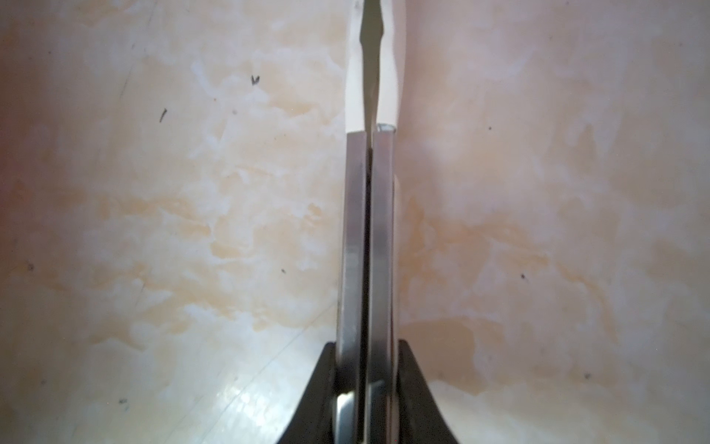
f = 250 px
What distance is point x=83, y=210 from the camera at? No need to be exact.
Looks like 0.12 m.

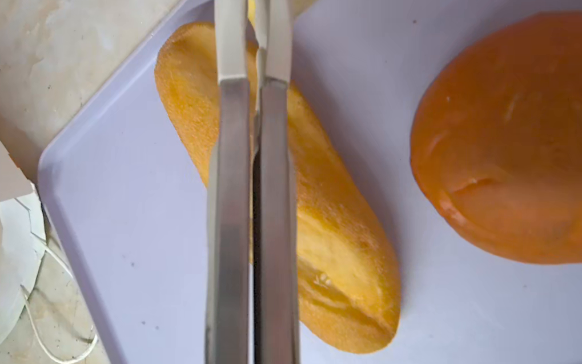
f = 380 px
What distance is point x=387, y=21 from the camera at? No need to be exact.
Looks like 0.20 m.

